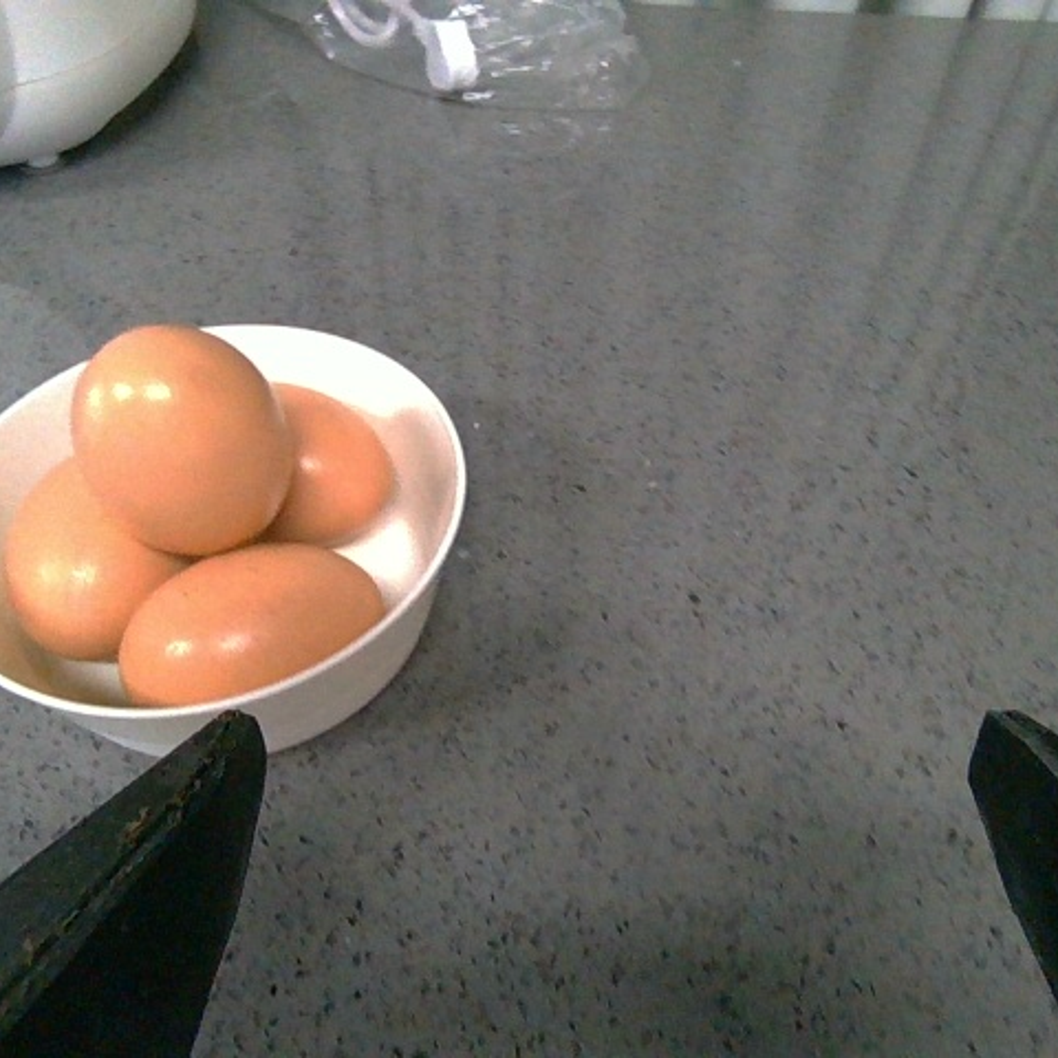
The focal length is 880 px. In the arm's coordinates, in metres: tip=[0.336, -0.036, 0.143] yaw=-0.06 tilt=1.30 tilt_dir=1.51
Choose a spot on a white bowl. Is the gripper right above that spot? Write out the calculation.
White bowl: pixel (378, 644)
Going straight down, the gripper lands at: (560, 1014)
Offset right in the picture ≈ -0.038 m
Offset up in the picture ≈ 0.056 m
Picture right, in the arm's axes = (cos(yaw), sin(yaw)) = (cos(-0.06), sin(-0.06)) = (0.998, -0.060)
Picture up, in the arm's axes = (-sin(yaw), cos(yaw)) = (0.060, 0.998)
Move = offset right × picture right + offset up × picture up = -0.038 × (0.998, -0.060) + 0.056 × (0.060, 0.998) = (-0.035, 0.058) m
New position = tip + move = (0.336, -0.036) + (-0.035, 0.058) = (0.301, 0.022) m
Length of the move = √((-0.035)² + 0.058²) = 0.068 m
Lined up (within 0.02 m)? 0.068 ≥ 0.02, so no
